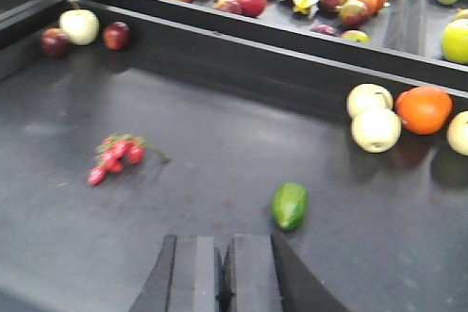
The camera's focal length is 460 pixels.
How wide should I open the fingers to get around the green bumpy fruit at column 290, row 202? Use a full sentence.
The green bumpy fruit at column 290, row 202 measures 4.8 centimeters across.
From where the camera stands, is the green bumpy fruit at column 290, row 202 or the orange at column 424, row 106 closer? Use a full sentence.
Measured from the camera, the closer of the green bumpy fruit at column 290, row 202 and the orange at column 424, row 106 is the green bumpy fruit.
